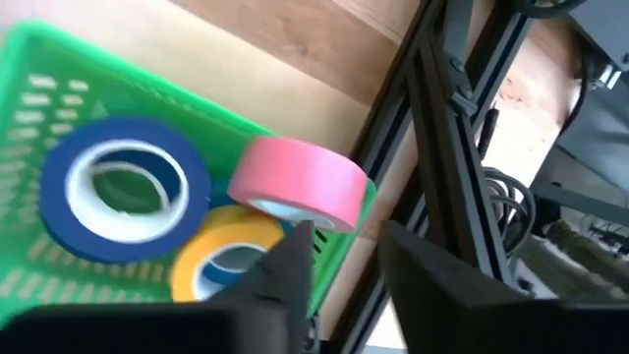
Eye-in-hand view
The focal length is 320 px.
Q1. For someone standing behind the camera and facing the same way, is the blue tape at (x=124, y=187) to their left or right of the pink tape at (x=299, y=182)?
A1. left

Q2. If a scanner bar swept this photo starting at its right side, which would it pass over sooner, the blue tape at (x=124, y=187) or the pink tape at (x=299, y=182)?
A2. the pink tape

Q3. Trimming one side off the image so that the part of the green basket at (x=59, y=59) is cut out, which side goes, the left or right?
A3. left

